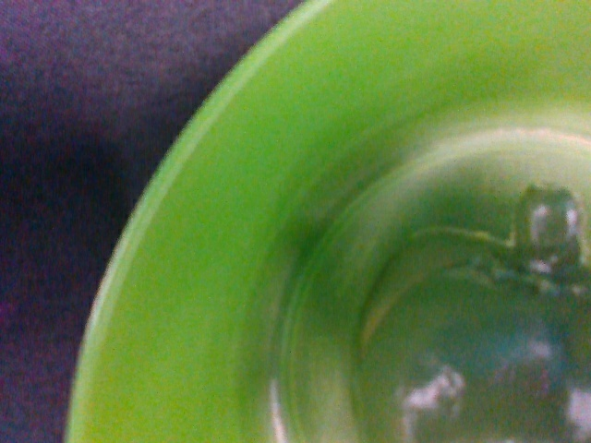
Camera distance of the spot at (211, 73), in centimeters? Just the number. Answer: 10.1
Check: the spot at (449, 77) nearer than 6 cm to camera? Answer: No.
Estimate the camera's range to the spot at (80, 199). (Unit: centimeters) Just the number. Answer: 10.1
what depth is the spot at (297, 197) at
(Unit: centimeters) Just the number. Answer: 8.9
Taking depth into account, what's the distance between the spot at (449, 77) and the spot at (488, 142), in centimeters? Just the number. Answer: 1.9
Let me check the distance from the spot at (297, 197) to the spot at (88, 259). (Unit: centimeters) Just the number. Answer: 4.1
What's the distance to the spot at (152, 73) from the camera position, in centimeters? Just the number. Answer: 10.1
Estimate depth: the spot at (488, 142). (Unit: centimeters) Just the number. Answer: 9.8
